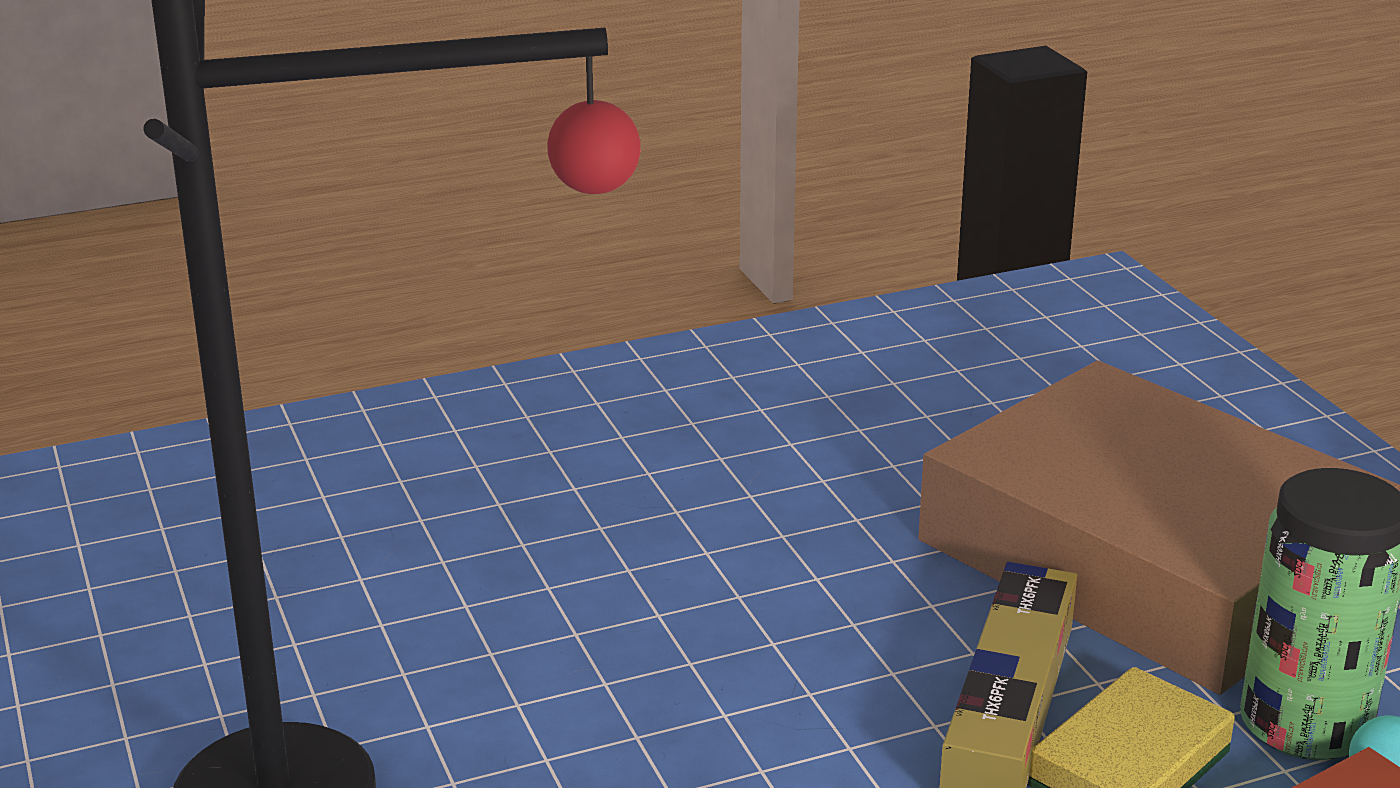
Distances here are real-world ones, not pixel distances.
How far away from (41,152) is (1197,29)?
8.299ft

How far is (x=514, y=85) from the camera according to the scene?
170.50 inches

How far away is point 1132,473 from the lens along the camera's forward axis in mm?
1260

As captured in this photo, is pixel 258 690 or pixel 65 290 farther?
pixel 65 290

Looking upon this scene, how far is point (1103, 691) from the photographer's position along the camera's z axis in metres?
1.131

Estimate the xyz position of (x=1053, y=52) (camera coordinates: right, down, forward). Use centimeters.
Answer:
(45.9, -44.3, 266.3)

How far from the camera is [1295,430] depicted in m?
1.436

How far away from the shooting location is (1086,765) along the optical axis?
107.5 cm

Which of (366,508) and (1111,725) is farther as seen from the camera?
(366,508)

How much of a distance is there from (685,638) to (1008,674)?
20.3cm

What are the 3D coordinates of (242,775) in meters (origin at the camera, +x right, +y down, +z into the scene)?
(-0.243, 0.202, 1.088)

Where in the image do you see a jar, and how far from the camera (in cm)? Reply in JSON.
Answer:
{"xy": [1323, 612], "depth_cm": 106.9}

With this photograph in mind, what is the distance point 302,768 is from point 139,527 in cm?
30.1

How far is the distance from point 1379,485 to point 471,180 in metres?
2.941

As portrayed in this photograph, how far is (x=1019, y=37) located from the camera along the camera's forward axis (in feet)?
15.073

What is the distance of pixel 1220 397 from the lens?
147.8cm

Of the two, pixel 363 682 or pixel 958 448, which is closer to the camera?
pixel 363 682

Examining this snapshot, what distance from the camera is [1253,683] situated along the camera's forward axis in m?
1.122

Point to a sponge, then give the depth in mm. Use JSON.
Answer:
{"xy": [1134, 739], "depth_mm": 1094}
